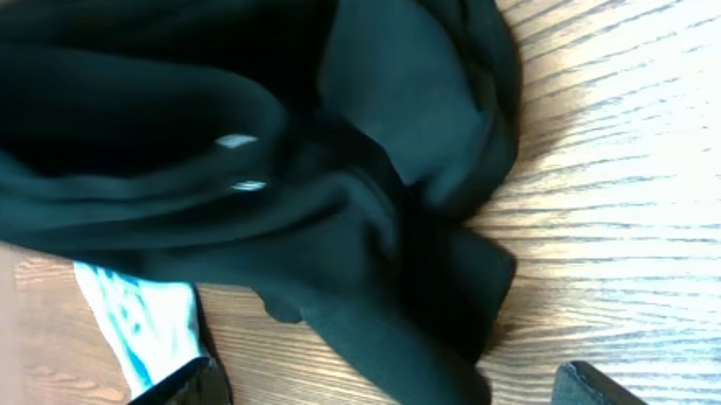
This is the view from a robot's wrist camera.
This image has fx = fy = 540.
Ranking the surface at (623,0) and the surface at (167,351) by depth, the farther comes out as the surface at (167,351).
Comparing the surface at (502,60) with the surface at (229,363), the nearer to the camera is the surface at (502,60).
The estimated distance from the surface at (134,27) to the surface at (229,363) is twenty-nine centimetres.
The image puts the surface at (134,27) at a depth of twenty-one centimetres.
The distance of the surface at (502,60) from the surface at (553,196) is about six centimetres.
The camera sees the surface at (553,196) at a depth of twenty-two centimetres.
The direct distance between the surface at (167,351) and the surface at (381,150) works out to thirty-four centimetres.
